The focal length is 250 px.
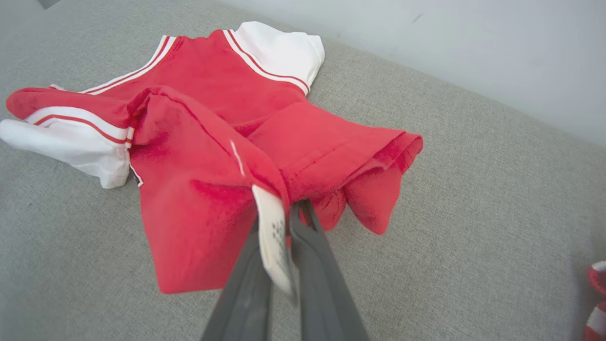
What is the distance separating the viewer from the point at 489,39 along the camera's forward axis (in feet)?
1.16

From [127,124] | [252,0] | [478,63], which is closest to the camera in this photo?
[127,124]

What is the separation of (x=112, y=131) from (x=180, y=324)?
0.517ft

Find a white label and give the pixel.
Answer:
(274, 239)

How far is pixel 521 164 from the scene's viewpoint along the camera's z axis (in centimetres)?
25.4

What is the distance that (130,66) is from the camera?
0.29 metres

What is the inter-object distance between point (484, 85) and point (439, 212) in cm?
31.0

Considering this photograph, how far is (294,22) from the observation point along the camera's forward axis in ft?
1.53

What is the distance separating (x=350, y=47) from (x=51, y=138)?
348 mm

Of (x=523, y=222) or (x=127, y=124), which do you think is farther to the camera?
(x=523, y=222)

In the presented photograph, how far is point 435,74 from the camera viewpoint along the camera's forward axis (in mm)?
431

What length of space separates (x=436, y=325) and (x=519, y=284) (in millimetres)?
78

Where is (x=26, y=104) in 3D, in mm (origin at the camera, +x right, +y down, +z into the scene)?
(-261, -62, 218)

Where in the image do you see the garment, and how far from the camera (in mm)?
(213, 85), 267 mm

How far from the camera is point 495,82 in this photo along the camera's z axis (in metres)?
0.40

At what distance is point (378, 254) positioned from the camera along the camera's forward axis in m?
0.20

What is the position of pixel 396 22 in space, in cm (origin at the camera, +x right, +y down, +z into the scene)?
(14.6, -23.1, 39.1)

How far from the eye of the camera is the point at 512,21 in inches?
12.67

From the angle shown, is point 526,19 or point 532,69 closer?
point 526,19
